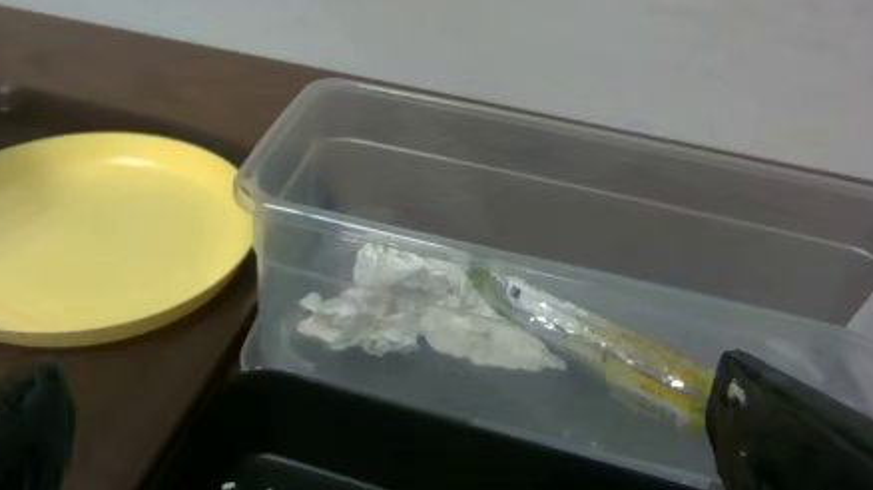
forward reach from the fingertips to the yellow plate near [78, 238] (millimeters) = 245
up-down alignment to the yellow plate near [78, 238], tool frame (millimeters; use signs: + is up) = -113
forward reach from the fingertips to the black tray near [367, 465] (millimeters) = 114
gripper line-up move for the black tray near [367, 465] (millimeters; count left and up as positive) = (4, -140)
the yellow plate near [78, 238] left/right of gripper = left
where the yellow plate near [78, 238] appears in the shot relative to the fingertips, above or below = above
